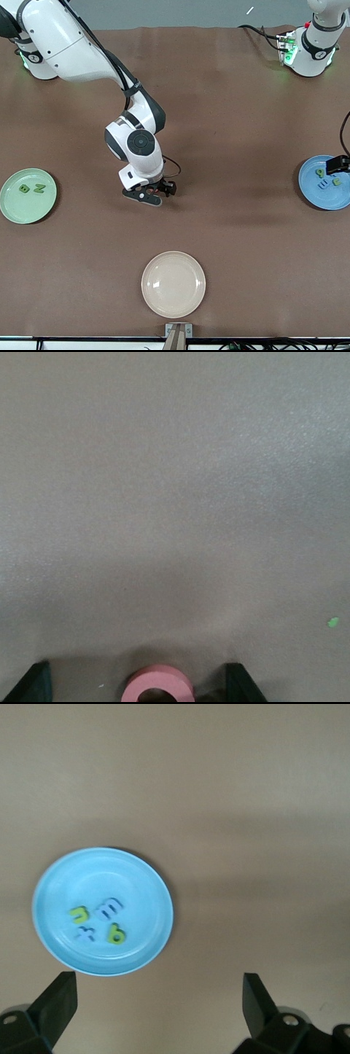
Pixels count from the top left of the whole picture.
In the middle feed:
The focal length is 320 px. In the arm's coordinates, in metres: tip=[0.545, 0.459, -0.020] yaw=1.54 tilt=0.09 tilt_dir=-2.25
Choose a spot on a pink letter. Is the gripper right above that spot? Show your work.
Pink letter: pixel (157, 701)
Going straight down, the gripper lands at: (138, 669)
Error right in the picture ≈ 0.011 m
Error up in the picture ≈ -0.008 m
Picture right, in the arm's axes = (cos(yaw), sin(yaw)) = (cos(1.54), sin(1.54)) = (0.031, 1.000)
Picture up, in the arm's axes = (-sin(yaw), cos(yaw)) = (-1.000, 0.031)
Move = error right × picture right + error up × picture up = 0.011 × (0.031, 1.000) + (-0.008) × (-1.000, 0.031) = (0.008, 0.011) m
Target = tip + move = (0.545, 0.459) + (0.008, 0.011) = (0.553, 0.470) m
Distance to move = √(0.008² + 0.011²) = 0.014 m
Lined up (within 0.02 m)? 0.014 < 0.02, so yes
